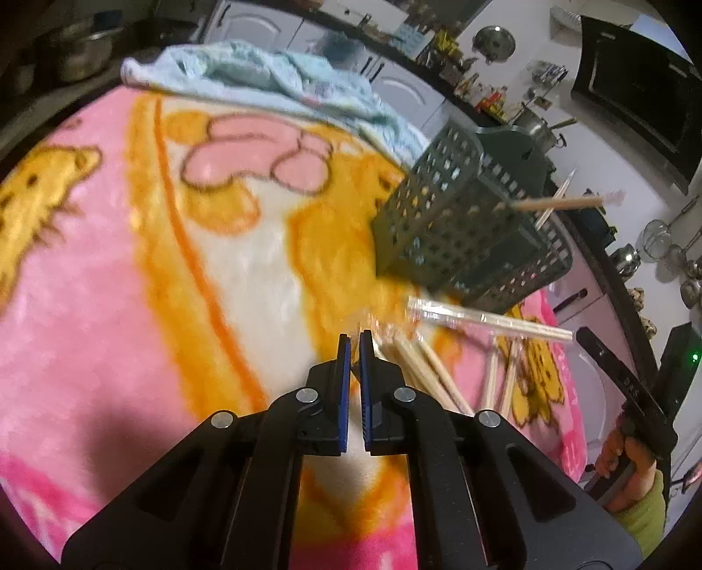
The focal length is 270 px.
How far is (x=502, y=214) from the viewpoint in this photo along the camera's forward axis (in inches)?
6.49

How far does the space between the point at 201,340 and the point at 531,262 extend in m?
0.254

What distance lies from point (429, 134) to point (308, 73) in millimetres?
1061

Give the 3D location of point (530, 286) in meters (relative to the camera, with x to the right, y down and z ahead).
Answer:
(0.187, 0.007, 0.237)

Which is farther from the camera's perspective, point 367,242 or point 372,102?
point 372,102

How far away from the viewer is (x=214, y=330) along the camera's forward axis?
122mm

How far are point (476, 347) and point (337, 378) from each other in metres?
0.194

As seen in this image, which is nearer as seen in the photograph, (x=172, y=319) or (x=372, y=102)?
(x=172, y=319)

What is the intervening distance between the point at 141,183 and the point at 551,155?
5.511ft

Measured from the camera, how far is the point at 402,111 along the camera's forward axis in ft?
3.920

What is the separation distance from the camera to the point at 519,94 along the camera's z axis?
1266mm

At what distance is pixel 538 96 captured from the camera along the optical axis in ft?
3.722

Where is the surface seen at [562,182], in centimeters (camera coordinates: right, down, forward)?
(108.4, -49.9, 100.3)

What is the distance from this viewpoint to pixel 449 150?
16.7 centimetres

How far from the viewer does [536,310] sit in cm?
38.2

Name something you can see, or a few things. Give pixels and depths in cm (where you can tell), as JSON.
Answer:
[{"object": "holder", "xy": [461, 219], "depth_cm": 17.1}, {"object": "blanket", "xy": [110, 272]}]

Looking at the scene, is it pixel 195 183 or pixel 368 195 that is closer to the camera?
pixel 195 183

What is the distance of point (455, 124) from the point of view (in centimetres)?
16.5
